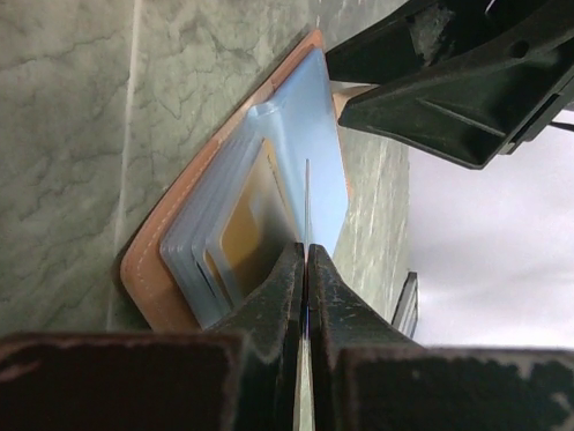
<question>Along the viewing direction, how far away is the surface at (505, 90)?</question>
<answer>8.1 in</answer>
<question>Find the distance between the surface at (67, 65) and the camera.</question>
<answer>3.9 in</answer>
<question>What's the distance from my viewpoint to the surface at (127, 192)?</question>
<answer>4.7 in</answer>
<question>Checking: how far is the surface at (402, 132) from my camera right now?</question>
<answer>8.6 in</answer>
